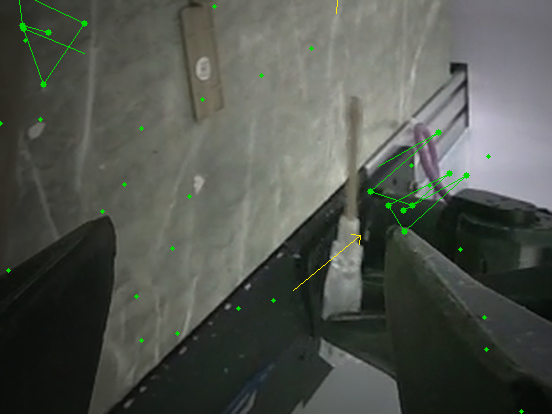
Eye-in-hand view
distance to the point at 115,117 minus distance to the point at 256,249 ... -4.6 in.
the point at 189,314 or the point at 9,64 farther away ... The point at 189,314.
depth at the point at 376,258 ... 19.4 in.
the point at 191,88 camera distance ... 12.9 in.
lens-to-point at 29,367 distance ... 4.0 in.
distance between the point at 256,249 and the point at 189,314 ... 2.6 in.
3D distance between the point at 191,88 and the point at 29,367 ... 9.5 in.
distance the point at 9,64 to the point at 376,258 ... 12.9 in.
